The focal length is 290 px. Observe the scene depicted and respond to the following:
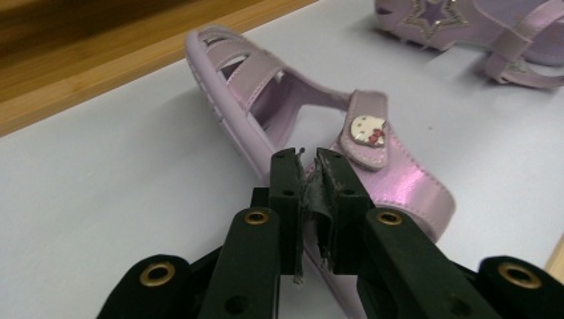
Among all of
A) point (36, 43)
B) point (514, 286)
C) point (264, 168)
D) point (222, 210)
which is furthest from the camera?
point (36, 43)

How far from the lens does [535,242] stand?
0.541 ft

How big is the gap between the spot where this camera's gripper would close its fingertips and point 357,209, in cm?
3.8

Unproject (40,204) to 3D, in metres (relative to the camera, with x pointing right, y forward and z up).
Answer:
(-0.141, 0.167, -0.026)

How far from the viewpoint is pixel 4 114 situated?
19.2cm

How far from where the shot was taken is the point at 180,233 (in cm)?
16.1

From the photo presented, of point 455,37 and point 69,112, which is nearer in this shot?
point 69,112

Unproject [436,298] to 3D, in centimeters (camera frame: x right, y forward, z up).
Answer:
(2.6, 4.9, -2.4)

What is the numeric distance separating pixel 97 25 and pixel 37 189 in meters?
0.16

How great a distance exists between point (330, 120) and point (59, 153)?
0.605 ft

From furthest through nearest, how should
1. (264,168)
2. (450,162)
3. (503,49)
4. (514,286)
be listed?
(503,49) → (450,162) → (264,168) → (514,286)

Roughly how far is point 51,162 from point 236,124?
0.14 meters

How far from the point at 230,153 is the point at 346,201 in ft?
0.41

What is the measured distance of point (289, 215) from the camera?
7.8cm

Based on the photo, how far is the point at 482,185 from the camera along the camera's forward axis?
0.18 m

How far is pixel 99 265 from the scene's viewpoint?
0.491 ft

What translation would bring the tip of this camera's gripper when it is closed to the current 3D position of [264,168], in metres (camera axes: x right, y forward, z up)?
(-0.017, 0.007, 0.004)

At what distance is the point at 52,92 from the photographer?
0.20 m

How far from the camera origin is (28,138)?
0.19 m

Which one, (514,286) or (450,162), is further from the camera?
(450,162)

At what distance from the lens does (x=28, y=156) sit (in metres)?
0.18

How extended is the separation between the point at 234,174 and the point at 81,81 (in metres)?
0.14

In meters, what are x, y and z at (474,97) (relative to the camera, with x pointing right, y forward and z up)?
(0.154, 0.230, 0.050)

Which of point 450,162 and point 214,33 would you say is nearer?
point 214,33

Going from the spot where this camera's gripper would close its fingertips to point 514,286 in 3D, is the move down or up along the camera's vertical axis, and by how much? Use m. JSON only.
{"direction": "down", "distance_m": 0.016}

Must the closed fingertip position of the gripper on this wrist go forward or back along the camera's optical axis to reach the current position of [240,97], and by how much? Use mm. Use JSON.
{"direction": "forward", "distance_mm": 26}
